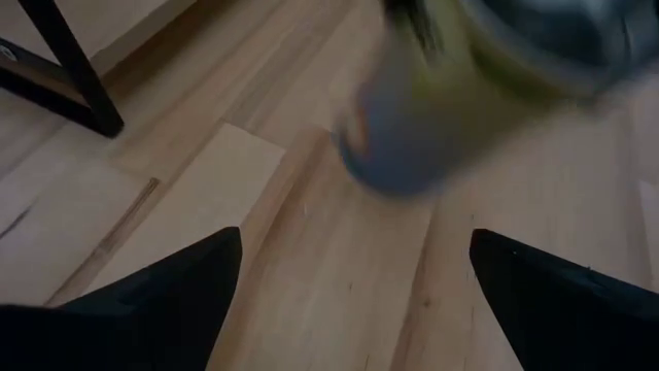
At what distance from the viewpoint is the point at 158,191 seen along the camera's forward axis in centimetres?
17.2

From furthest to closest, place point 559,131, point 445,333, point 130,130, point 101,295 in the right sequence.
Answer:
point 559,131 → point 130,130 → point 445,333 → point 101,295

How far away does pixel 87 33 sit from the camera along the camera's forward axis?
15.9 cm

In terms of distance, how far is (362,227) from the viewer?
0.183 meters

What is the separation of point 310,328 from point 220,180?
0.295ft

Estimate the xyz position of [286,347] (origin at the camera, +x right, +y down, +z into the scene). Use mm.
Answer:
(-20, 70, 147)

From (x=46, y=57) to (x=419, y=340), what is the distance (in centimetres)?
21.3

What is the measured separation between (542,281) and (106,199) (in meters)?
0.185

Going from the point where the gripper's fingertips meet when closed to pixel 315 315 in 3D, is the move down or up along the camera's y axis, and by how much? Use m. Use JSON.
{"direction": "down", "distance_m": 0.040}

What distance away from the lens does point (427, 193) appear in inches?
7.92

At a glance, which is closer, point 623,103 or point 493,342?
point 493,342

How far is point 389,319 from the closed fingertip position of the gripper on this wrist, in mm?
70

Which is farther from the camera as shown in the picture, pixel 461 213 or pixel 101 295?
pixel 461 213

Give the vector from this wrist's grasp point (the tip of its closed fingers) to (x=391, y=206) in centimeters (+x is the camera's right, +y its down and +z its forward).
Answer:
(2.5, -0.9, 8.3)

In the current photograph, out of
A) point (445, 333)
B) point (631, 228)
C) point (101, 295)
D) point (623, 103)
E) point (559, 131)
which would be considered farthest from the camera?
point (623, 103)

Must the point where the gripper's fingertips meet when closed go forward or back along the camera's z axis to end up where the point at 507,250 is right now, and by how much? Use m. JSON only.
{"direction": "back", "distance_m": 0.020}

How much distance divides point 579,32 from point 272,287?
147 millimetres

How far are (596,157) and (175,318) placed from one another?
0.956 ft

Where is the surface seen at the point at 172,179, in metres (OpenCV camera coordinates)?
(-0.085, -0.005, 0.177)

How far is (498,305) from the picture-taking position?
0.094m

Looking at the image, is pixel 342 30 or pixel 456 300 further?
pixel 342 30

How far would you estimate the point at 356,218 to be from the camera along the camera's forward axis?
0.606ft

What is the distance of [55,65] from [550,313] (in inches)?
8.04

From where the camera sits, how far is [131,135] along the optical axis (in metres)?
0.186

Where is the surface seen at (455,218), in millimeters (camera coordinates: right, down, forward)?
(73, 18, 196)

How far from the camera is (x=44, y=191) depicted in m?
0.162

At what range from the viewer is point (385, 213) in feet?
0.622
